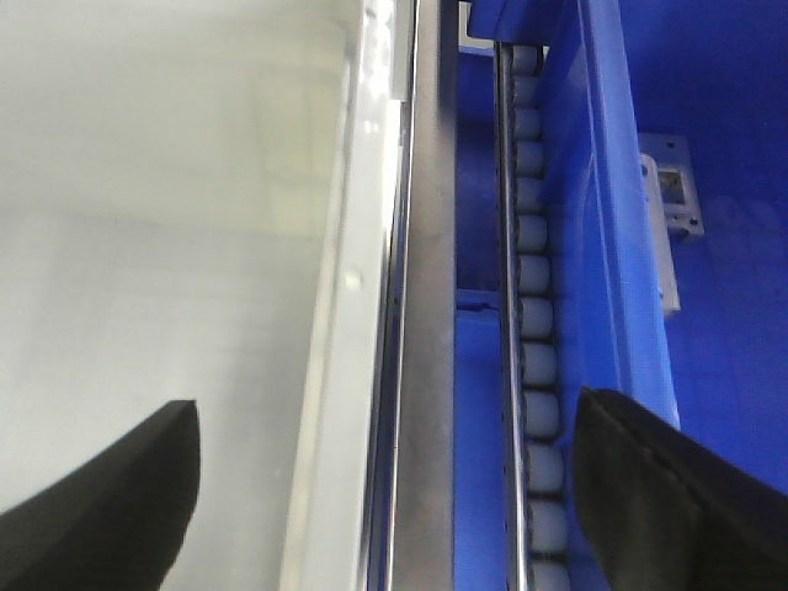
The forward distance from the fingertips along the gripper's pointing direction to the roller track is 25.4 cm.
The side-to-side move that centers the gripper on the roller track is 9.7 cm to the right.
